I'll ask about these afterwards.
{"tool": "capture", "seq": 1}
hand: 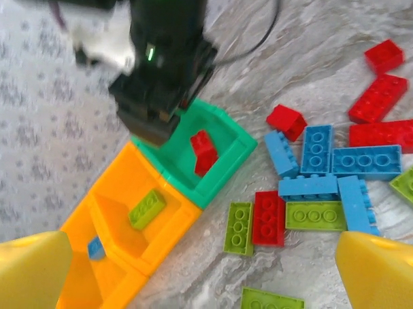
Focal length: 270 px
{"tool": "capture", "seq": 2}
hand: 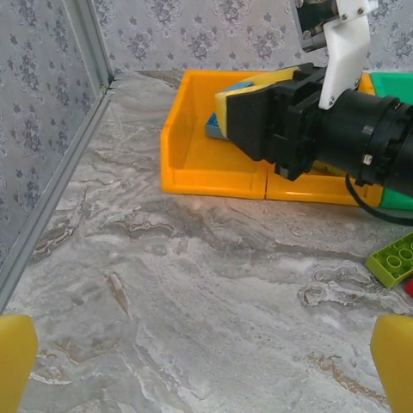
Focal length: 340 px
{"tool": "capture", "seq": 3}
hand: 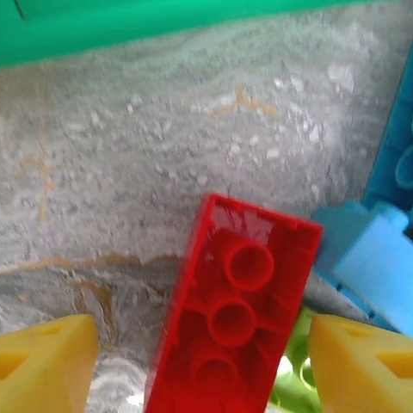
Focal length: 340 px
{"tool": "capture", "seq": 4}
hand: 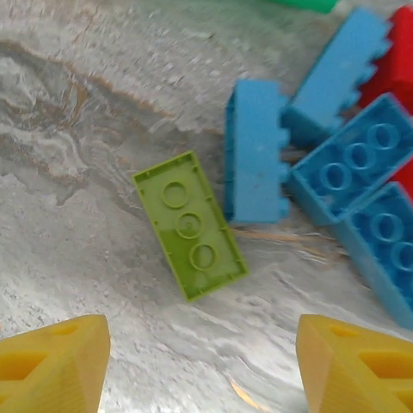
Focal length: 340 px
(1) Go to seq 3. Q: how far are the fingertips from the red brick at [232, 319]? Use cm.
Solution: 0.9 cm
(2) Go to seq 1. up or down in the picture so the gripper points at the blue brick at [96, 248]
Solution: down
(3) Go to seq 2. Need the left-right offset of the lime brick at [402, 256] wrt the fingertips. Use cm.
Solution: right: 20.0 cm
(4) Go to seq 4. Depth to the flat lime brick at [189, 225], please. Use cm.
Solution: 15.8 cm
